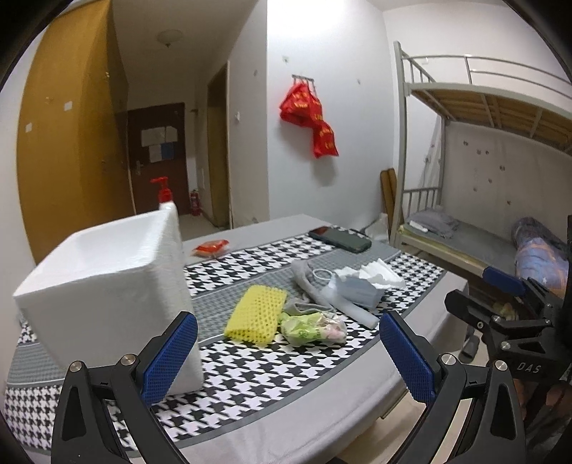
> Tell me if the spot at pixel (430, 337) is farther away than the spot at pixel (471, 290). Answer yes or no.
no
> Tell me if the spot at pixel (173, 92) is farther away than the spot at pixel (377, 211). Answer yes or no.
yes
> Tell me if the spot at pixel (362, 412) is farther away than the spot at pixel (217, 194). Answer yes or no.
no
> Estimate the distance between the camera and the spot at pixel (330, 336).
The depth is 0.25m.
> Please give distance of the spot at pixel (377, 211) from the spot at pixel (173, 92).
About 3.73m apart.
> From the spot at pixel (217, 194), how far is the spot at pixel (362, 412)?
The distance is about 2.92m.
